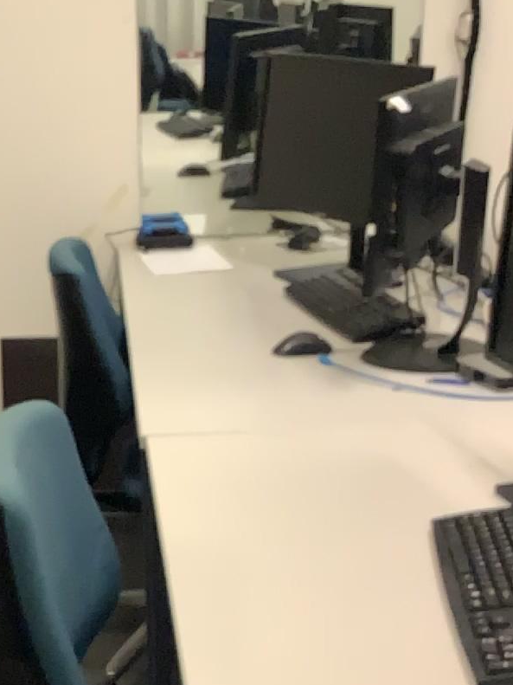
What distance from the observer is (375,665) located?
5.15 ft

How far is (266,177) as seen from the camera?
11.6ft

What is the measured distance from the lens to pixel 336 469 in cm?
217

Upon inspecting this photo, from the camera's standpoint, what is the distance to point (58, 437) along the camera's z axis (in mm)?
1805

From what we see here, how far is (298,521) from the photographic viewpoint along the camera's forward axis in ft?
6.45

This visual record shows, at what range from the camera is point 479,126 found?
396cm

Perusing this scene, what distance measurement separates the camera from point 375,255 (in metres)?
3.34

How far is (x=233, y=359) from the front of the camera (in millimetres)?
2744
